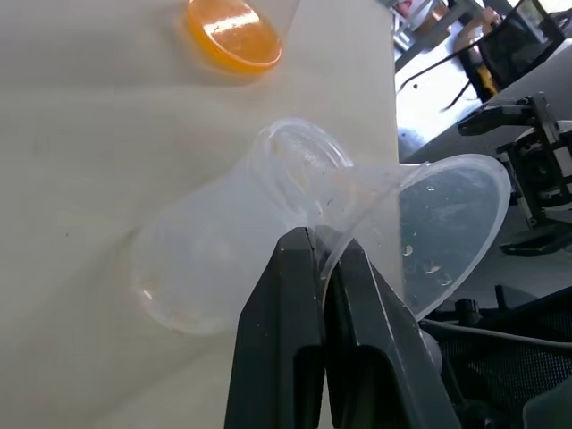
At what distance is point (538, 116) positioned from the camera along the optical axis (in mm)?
260

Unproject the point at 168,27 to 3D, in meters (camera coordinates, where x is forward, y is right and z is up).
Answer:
(0.275, -0.094, 0.150)

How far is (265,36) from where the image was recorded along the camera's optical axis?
33.4cm

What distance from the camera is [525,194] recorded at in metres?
0.28

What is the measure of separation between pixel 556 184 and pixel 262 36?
277mm

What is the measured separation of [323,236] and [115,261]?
139mm

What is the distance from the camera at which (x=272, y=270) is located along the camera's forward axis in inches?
2.76

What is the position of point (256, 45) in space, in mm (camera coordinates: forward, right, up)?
(320, -28, 157)

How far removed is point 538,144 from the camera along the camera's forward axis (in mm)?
263

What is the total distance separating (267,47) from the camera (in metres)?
0.33

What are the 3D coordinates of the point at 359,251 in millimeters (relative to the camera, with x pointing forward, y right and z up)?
(76, 16, -8)

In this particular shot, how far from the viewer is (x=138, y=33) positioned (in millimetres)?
256

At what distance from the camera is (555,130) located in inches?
10.15

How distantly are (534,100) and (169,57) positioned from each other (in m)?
0.28

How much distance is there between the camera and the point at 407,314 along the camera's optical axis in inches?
2.57
